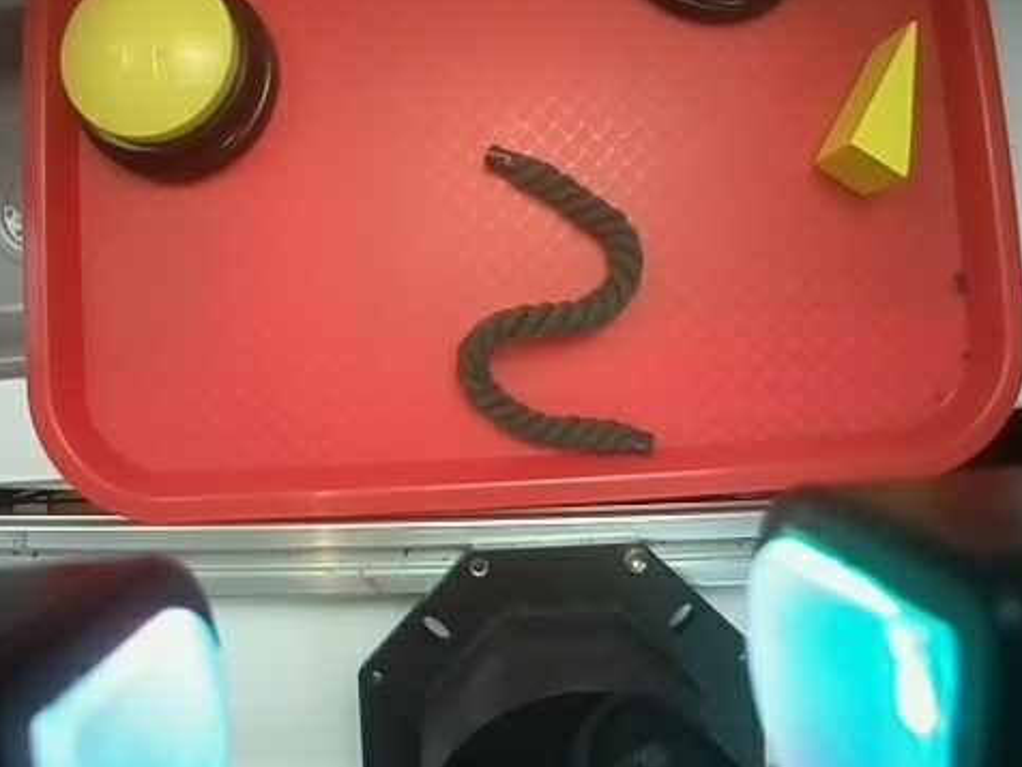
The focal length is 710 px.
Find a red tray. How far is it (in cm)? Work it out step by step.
Location: (522, 478)
Edges: (24, 174), (1005, 161)
Span in the image = sqrt((1005 - 24)^2 + (174 - 161)^2) = 981 px
True span: about 41.1 cm
Distance from the camera = focal length * true span / span in the image = 710 * 41.1 / 981 = 29.7 cm
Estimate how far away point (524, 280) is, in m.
0.291
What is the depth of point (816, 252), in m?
0.296
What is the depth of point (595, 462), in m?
0.285
